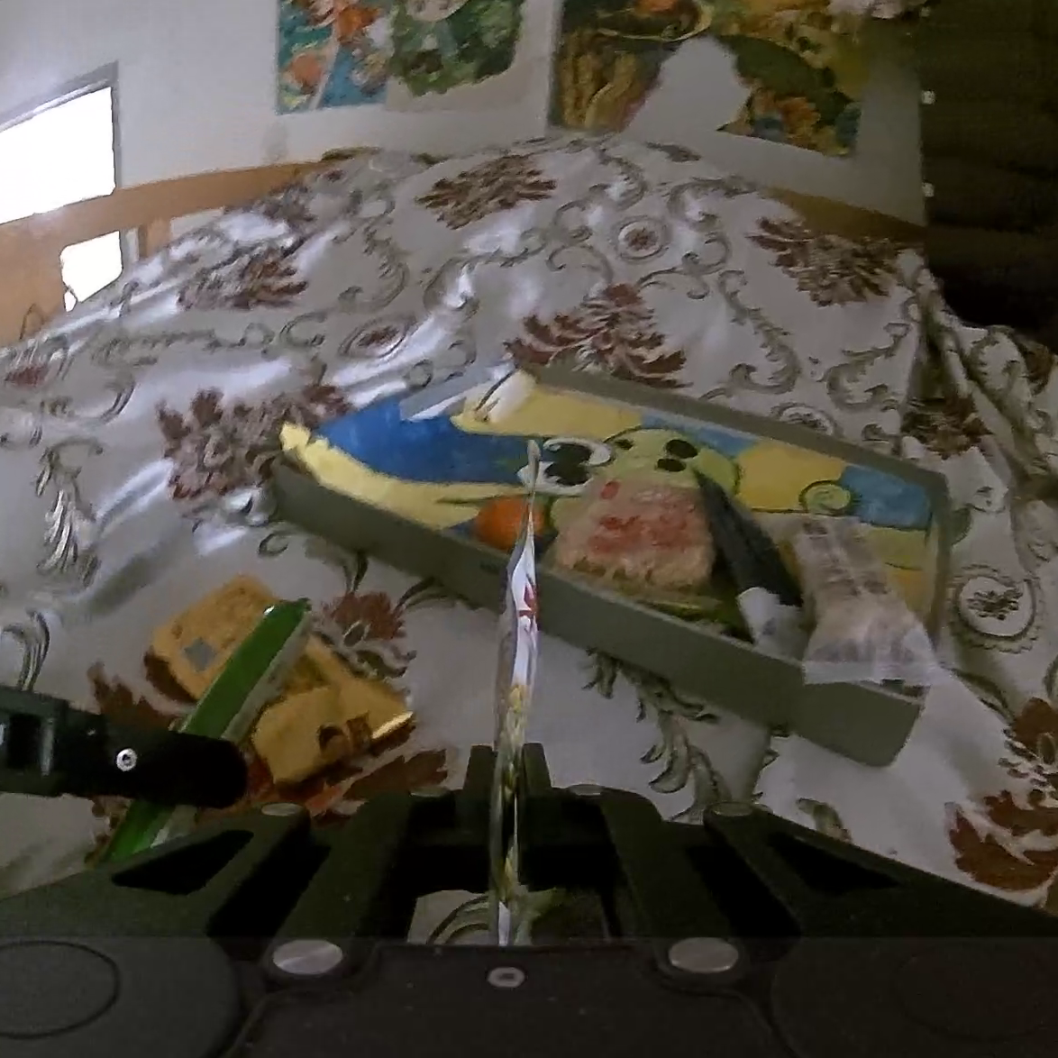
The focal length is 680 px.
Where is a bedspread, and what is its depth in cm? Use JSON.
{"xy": [15, 525], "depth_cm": 31.1}
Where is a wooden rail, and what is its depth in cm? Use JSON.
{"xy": [5, 265], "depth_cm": 47.7}
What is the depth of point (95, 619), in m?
0.272
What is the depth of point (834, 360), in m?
0.566
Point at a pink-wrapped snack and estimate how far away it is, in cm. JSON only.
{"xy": [632, 533], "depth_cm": 33.2}
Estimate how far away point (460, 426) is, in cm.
49.7
